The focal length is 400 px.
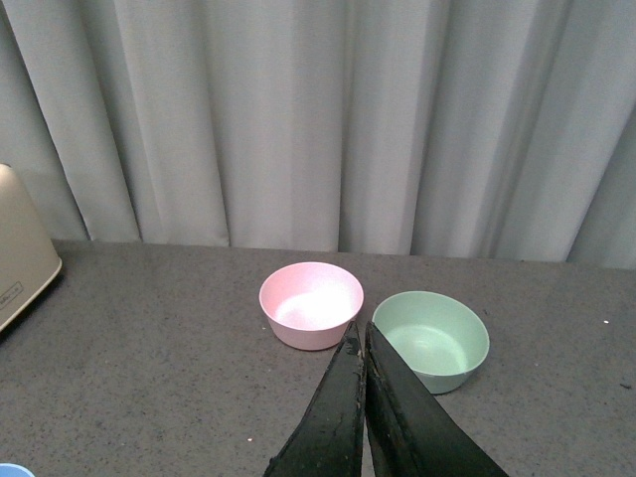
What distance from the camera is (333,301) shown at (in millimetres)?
500

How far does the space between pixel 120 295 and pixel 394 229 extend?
0.391 metres

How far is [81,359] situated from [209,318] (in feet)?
0.464

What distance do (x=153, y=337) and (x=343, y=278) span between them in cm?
23.5

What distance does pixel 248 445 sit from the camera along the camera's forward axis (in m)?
0.349

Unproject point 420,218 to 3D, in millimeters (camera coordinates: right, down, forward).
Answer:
(158, -39, 611)

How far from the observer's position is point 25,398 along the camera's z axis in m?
0.388

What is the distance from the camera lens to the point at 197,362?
0.428m

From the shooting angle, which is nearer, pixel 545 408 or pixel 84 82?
pixel 545 408

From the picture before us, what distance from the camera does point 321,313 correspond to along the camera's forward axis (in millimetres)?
491

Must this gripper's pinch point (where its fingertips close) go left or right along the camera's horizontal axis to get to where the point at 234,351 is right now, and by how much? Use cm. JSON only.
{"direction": "left", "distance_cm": 10.2}

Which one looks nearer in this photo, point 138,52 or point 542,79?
point 138,52

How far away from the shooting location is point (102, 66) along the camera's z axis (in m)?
0.499

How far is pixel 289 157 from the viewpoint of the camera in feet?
1.737

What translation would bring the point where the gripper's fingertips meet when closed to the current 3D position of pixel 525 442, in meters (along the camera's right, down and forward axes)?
(0.178, 0.157, 0.253)

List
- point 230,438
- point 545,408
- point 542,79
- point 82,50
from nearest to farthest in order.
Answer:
point 230,438 < point 545,408 < point 82,50 < point 542,79

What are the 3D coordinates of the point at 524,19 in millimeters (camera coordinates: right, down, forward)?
(230, -251, 438)

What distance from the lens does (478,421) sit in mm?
369

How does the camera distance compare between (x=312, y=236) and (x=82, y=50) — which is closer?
(x=82, y=50)

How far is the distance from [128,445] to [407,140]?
454mm

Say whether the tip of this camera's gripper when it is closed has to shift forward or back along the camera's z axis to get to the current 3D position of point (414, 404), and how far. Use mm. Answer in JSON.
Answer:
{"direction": "back", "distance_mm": 29}

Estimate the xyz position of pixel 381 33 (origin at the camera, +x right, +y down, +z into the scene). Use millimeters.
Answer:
(73, -246, 460)

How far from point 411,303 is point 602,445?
0.213 metres

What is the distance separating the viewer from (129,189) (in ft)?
1.946

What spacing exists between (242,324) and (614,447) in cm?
38.7

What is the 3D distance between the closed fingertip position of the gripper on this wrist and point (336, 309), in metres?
0.395

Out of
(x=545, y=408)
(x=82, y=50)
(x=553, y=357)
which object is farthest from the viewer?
(x=82, y=50)
